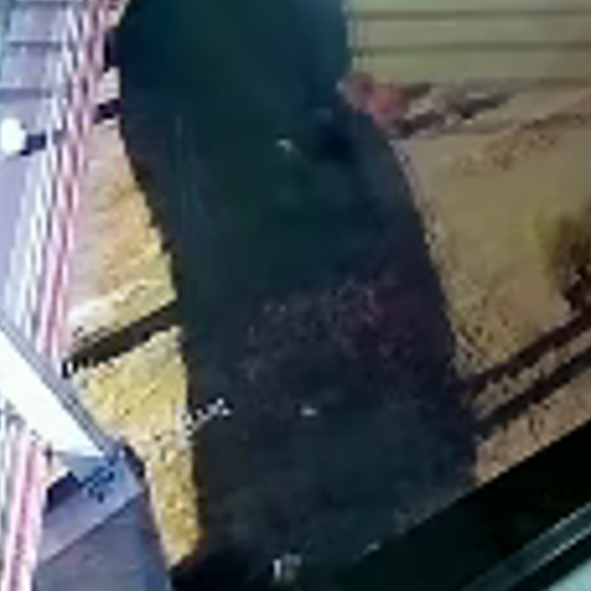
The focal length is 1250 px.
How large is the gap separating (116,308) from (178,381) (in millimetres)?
37

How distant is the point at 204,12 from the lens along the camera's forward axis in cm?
53.2

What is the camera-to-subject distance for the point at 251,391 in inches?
19.79

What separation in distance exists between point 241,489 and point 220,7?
203mm

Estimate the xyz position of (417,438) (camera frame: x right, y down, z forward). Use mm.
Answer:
(53, 63, 545)

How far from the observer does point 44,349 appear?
45.5cm

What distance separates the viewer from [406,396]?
0.548m

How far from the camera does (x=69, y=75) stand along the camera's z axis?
19.25 inches

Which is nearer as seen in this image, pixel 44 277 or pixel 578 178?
pixel 44 277

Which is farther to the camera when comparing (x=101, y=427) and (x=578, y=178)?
(x=578, y=178)

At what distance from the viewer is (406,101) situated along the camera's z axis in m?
0.586

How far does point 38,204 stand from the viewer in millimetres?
469

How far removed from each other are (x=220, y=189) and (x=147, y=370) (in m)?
0.086

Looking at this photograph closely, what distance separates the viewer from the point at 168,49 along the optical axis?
51.8 cm

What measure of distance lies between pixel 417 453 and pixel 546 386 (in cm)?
8.9

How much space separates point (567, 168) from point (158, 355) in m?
0.259

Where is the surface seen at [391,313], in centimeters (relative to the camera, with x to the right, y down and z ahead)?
(4.2, 0.8, 55.4)

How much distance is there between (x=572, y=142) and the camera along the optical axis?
25.30 inches

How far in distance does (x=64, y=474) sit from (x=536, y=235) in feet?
0.908

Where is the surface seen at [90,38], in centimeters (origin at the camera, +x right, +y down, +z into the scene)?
(-8.0, -10.0, 49.8)
